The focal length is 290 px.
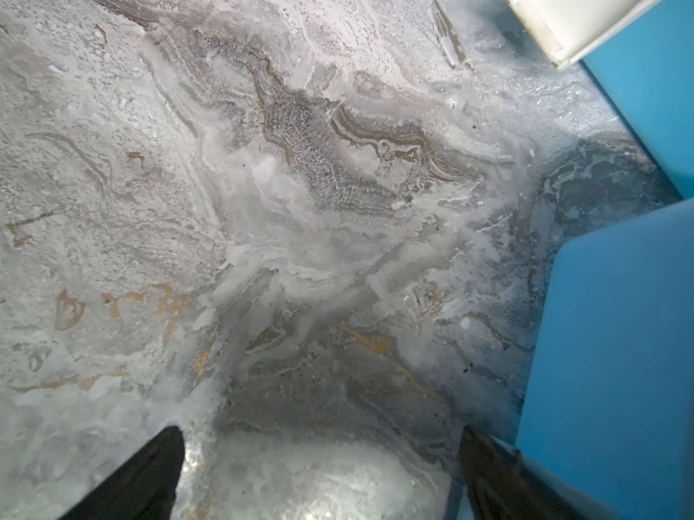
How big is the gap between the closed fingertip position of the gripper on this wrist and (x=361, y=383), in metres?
0.041

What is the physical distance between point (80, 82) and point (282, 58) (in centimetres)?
10.0

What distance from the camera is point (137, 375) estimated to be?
0.389ft

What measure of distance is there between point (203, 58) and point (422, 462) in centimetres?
21.1

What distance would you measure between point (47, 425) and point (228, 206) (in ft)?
0.365

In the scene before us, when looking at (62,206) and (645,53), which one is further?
(645,53)

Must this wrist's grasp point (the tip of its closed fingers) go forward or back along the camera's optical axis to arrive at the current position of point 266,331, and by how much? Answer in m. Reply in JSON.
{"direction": "forward", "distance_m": 0.034}

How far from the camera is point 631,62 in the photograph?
158mm

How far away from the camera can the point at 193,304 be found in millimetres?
126

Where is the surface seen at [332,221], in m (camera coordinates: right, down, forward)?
(-0.008, -0.018, 0.143)

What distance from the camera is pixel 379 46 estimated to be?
0.524 ft

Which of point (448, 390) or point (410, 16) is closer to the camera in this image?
point (448, 390)

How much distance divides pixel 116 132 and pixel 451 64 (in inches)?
7.06

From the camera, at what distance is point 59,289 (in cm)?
11.7

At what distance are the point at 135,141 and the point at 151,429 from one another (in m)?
0.122

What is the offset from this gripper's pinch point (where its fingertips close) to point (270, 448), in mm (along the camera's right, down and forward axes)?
(-25, 29, 28)

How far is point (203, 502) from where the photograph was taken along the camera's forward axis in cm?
11.8

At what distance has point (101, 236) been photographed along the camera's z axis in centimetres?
12.3

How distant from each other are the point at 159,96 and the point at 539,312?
0.704 ft

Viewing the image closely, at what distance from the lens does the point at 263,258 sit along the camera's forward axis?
0.135 m

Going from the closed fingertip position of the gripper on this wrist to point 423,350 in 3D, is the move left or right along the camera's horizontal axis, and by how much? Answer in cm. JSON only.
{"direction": "right", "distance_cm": 4.3}

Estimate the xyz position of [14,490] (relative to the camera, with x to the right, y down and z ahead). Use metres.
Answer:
(-0.130, 0.085, 0.107)

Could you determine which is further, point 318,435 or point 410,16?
point 410,16

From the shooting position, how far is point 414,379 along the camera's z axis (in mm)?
139

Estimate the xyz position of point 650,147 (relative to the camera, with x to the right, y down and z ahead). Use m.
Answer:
(0.163, -0.057, 0.170)
